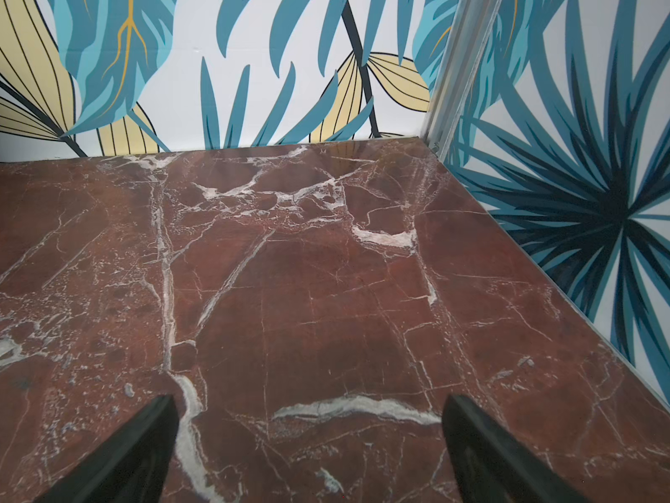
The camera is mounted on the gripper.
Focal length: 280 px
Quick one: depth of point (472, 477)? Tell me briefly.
Along the camera's viewing axis, point (472, 477) is 0.087 m out.

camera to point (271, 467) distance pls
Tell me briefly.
Along the camera's viewing axis, point (271, 467) is 0.157 m out.

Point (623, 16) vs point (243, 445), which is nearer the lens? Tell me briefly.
Of point (623, 16) and point (243, 445), the lower depth value goes to point (243, 445).

